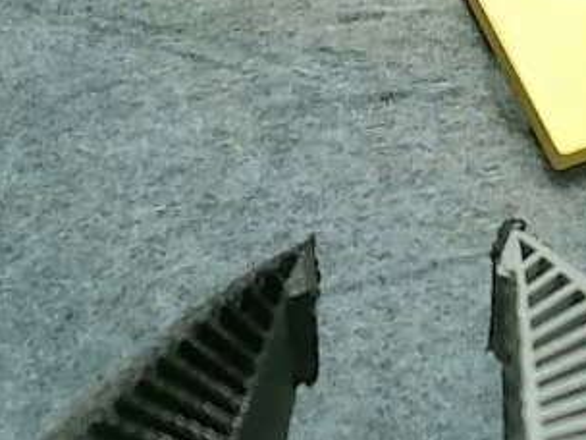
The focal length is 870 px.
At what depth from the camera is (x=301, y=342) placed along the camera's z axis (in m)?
0.122

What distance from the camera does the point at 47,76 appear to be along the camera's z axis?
0.236m

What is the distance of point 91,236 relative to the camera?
21.5 cm

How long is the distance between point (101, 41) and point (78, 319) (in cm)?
7.8

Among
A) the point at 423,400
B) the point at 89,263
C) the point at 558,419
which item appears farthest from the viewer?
the point at 89,263

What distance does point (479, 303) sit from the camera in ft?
0.643

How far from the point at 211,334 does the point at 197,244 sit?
101 millimetres

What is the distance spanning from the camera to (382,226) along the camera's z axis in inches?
8.12

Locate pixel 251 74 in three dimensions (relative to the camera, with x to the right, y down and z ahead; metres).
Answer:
(-0.011, -0.038, 0.228)

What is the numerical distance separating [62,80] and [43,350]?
72 mm

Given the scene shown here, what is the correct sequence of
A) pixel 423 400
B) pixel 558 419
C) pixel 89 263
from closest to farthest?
pixel 558 419, pixel 423 400, pixel 89 263

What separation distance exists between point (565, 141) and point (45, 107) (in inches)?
5.23

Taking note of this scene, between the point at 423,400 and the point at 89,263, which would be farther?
the point at 89,263

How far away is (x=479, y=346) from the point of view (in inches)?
7.56

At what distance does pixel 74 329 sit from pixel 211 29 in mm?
86

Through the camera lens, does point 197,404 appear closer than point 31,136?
Yes

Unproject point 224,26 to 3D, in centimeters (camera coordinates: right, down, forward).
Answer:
(-1.9, -5.3, 23.6)

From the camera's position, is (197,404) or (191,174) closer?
(197,404)

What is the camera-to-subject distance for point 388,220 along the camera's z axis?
20.7 cm

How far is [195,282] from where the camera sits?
207 millimetres

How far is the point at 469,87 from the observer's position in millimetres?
219

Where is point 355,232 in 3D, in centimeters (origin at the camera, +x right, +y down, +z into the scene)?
(1.5, 0.3, 20.7)
